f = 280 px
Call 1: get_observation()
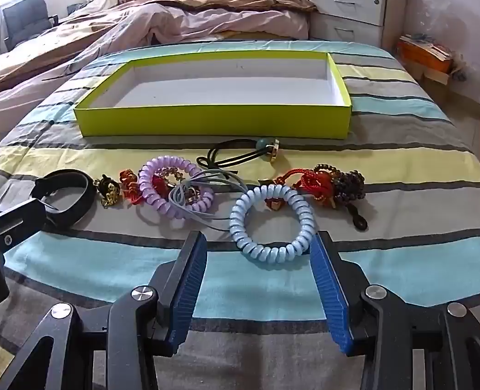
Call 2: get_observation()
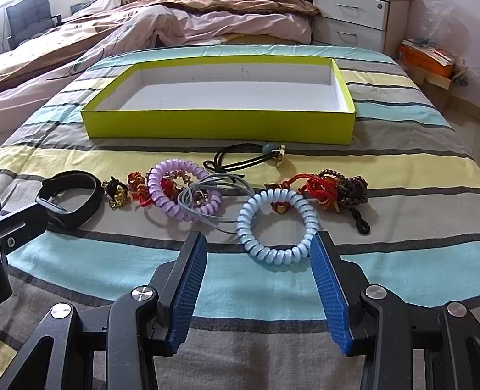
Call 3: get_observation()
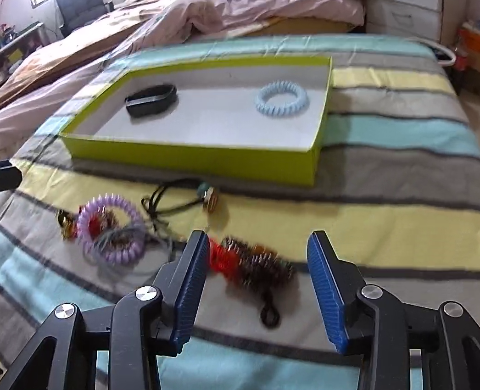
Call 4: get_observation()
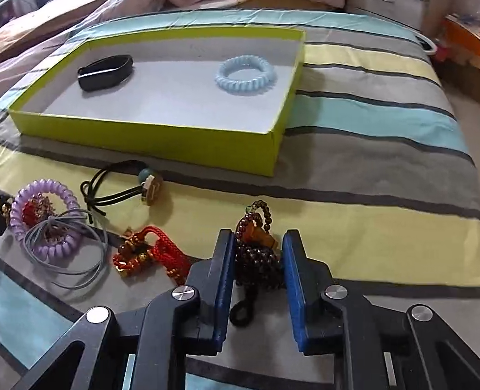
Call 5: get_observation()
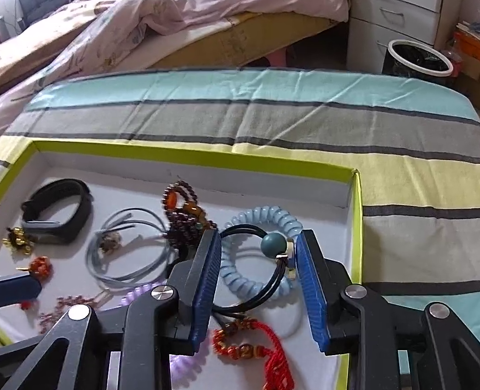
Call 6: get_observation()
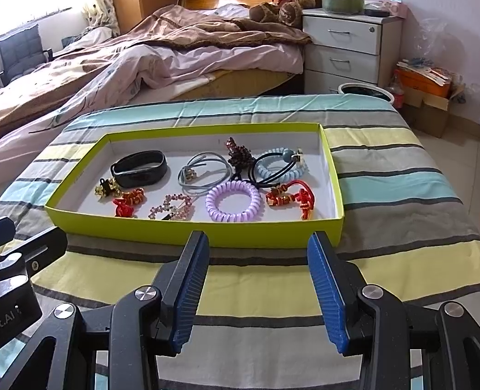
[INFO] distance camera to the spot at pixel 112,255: 22.9 cm.
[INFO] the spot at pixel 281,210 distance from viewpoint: 25.1 cm.
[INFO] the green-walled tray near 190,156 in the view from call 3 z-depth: 20.8 cm.
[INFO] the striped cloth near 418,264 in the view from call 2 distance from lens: 15.2 cm.
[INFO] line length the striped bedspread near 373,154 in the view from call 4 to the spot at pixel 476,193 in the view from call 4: 8.0 cm.
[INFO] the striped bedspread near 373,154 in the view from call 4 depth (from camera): 16.7 cm.
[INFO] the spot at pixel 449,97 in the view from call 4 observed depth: 95.9 cm.
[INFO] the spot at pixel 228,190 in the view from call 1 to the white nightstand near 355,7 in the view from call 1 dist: 123.8 cm.
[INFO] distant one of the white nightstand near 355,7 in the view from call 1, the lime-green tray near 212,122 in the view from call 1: The white nightstand.
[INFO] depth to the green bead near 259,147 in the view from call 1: 22.7 cm.
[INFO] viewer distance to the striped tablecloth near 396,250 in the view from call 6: 20.1 cm.
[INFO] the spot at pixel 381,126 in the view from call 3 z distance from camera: 21.6 cm.
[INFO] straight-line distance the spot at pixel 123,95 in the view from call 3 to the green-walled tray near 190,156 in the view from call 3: 21.9 cm.
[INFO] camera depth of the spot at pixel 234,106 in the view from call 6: 42.7 cm.
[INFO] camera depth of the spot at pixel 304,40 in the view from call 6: 114.2 cm.
